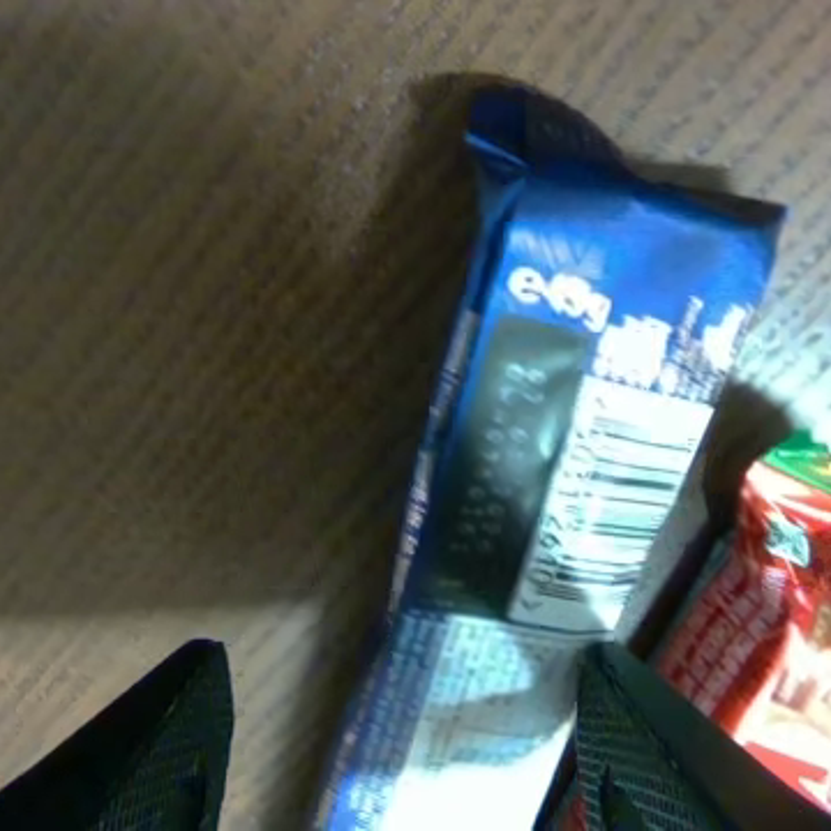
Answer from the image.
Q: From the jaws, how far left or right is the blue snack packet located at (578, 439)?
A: Right: 2.1 cm.
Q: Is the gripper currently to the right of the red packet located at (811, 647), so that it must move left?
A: No.
